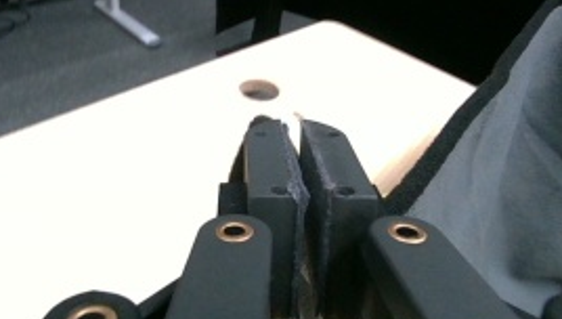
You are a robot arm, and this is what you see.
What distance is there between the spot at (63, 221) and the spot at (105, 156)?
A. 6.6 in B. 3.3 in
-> B
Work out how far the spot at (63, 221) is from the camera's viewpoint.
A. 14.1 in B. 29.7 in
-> A
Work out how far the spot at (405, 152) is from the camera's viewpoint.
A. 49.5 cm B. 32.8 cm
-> A
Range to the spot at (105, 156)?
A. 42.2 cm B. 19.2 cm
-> A
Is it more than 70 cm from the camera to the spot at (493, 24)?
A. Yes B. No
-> A
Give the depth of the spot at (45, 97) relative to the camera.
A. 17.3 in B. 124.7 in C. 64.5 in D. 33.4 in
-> C
